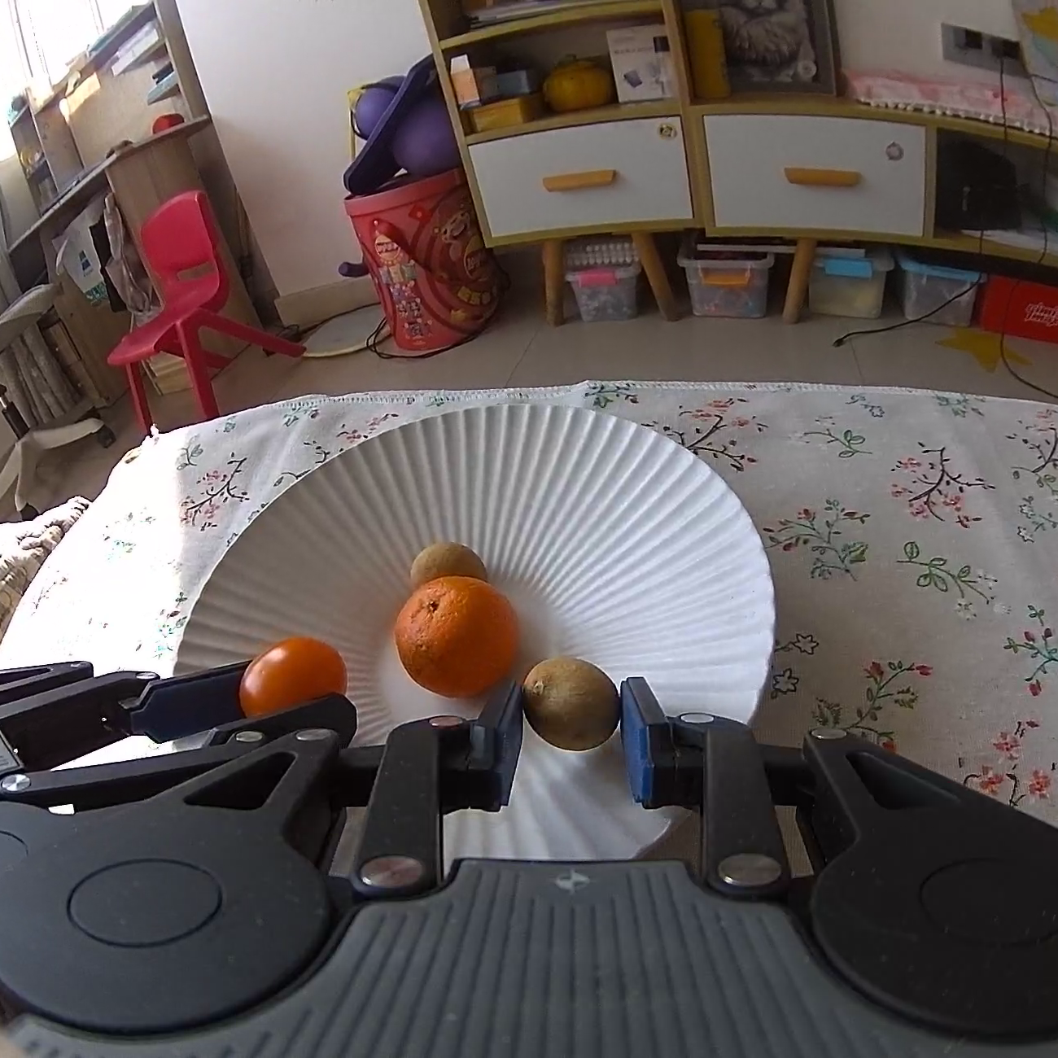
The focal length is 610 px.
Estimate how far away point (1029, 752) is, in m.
0.154
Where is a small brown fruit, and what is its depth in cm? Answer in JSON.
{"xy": [446, 562], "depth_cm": 22.0}
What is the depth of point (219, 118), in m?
1.060
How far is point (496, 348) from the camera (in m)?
1.116
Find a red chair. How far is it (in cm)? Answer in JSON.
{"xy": [184, 285], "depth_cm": 112.3}
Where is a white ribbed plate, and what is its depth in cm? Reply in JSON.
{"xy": [574, 487], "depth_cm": 24.3}
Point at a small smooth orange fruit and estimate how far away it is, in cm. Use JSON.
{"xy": [295, 688], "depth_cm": 16.4}
